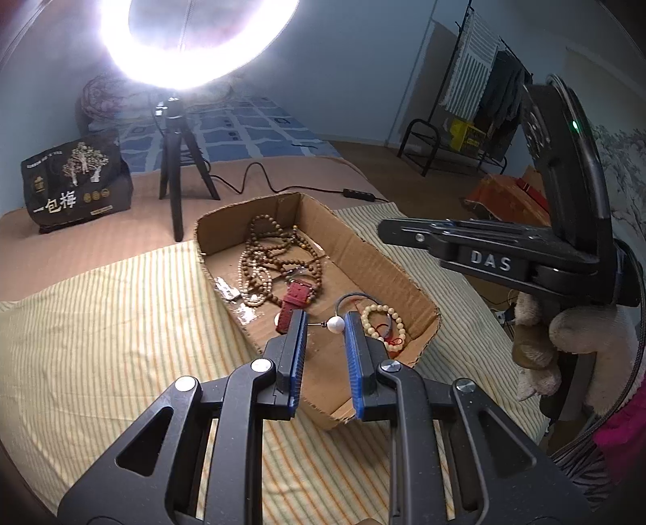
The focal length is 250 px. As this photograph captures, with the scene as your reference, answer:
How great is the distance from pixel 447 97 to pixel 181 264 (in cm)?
200.8

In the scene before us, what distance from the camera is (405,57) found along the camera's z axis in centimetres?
148.1

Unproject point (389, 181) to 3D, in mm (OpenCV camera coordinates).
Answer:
(416, -471, 1506)

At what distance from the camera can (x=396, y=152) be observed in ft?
6.644

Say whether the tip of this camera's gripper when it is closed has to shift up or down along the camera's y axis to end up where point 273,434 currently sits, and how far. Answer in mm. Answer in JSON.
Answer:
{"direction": "down", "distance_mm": 128}

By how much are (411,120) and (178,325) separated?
7.827 ft

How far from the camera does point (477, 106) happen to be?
1.580m

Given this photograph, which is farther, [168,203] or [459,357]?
[168,203]

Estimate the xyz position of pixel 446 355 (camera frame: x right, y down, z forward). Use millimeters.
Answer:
(161, 131, 280)

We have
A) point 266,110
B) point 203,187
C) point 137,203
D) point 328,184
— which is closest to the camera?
point 137,203

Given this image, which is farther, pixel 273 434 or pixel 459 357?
pixel 459 357

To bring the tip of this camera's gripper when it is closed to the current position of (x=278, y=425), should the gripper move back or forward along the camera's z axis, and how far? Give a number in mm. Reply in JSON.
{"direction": "forward", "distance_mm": 57}

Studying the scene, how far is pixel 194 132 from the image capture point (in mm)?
681

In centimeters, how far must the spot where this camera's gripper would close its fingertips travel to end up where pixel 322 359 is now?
13.3

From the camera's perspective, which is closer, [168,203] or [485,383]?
[485,383]

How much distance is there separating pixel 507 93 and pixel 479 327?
7.334ft

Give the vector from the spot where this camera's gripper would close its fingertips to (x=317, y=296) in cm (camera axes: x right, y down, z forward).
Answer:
(-0.8, 1.6, 17.3)

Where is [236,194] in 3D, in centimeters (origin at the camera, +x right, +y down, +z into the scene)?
(-16.4, -11.4, 43.9)

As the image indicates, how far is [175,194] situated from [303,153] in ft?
1.455

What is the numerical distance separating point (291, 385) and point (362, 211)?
42.5cm

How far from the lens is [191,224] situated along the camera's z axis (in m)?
0.357

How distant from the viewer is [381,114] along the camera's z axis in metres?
1.841

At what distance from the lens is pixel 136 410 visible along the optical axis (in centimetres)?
15.0

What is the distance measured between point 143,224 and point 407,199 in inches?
52.98

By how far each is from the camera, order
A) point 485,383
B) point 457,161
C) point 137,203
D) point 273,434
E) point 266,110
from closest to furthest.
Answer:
point 273,434 < point 485,383 < point 137,203 < point 266,110 < point 457,161

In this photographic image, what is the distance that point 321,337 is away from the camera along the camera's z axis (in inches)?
10.24

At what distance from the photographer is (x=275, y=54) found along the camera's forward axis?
3.852 feet
